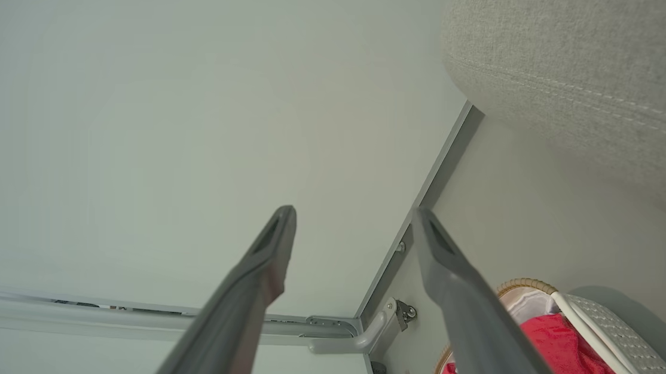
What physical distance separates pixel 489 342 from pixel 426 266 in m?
0.029

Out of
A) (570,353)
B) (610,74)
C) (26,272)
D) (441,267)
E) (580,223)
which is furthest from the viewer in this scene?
(26,272)

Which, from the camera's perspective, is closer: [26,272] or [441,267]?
[441,267]

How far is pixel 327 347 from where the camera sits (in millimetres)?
796

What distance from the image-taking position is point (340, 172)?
2.267 ft

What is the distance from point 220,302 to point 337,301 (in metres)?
0.895

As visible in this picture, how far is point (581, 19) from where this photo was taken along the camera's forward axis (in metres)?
0.158

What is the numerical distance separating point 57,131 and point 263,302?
0.684 metres

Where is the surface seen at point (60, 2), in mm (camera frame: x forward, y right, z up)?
(450, -427, 291)

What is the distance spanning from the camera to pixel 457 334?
0.225 feet

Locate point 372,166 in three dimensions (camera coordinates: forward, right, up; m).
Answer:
(0.695, 0.095, 0.047)

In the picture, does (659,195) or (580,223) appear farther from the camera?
(580,223)

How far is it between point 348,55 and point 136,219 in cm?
57.9

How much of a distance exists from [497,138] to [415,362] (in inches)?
23.15

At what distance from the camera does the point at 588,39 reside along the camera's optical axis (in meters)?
0.155

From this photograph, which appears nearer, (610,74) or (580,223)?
(610,74)

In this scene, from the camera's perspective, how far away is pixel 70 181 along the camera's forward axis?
58.9 cm

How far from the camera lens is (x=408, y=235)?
0.865 meters

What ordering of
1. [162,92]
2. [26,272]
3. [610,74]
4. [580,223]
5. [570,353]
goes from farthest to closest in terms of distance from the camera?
[26,272] > [162,92] > [580,223] > [570,353] > [610,74]

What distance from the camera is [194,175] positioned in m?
0.635

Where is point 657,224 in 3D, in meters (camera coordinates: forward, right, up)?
(0.341, 0.415, -0.048)

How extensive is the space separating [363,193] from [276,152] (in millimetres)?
236

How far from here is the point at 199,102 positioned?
0.567 m
